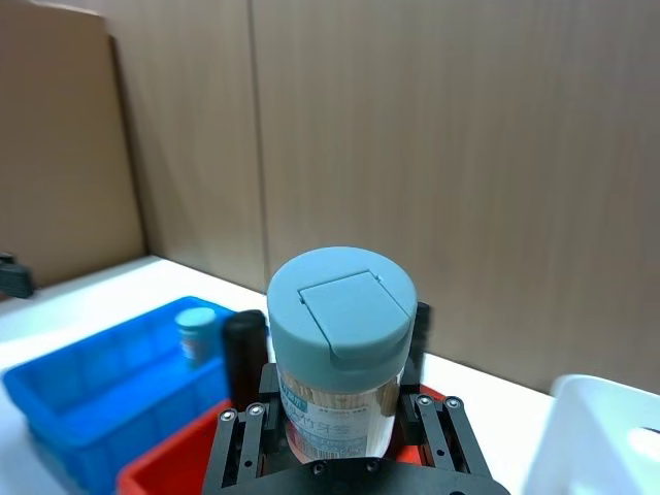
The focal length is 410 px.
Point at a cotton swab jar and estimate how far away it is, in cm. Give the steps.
Location: (342, 303)
Edge pixels: (275, 357), (409, 348)
Size in the image = sqrt((409 - 275)^2 + (357 - 348)^2) = 134 px
Physical size ≈ 4.2 cm
Distance = focal length * physical size / size in the image = 410 * 4.2 / 134 = 12.9 cm
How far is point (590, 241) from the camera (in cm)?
42.4
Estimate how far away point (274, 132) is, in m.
0.642
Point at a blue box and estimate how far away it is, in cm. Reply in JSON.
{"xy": [99, 399], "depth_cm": 49.1}
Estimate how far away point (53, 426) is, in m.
0.357
